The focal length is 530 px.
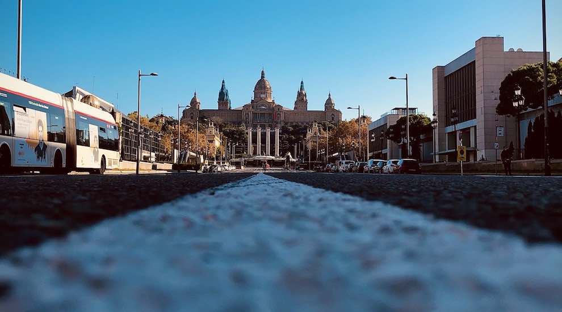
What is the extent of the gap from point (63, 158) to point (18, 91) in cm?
432

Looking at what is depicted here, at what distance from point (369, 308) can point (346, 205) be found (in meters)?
1.99

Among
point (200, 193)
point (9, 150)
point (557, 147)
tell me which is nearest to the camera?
point (200, 193)

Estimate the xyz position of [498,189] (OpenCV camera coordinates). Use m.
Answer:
(2.01, 0.31, 4.91)

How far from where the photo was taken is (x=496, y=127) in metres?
58.6

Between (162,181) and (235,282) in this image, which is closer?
(235,282)

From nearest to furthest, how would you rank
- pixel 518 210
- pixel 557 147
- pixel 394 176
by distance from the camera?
pixel 518 210 < pixel 394 176 < pixel 557 147

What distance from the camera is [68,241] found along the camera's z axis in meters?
1.07

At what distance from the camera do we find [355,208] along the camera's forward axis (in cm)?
230

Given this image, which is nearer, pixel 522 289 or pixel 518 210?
pixel 522 289

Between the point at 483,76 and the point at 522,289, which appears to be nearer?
the point at 522,289

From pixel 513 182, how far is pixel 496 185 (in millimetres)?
2035

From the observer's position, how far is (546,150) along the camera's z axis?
2653cm

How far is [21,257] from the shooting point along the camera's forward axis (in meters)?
0.85

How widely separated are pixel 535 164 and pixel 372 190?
31.2 meters

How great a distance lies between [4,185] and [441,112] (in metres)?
74.8

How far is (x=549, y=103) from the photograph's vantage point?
159 feet

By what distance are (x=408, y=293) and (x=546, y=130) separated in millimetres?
29314

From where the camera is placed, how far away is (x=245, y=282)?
69 centimetres

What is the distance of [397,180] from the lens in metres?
8.92

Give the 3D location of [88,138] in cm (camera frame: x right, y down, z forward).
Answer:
(-957, -89, 2636)

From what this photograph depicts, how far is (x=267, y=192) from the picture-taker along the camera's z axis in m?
4.11

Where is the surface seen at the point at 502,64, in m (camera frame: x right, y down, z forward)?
(25.18, -10.44, 60.25)
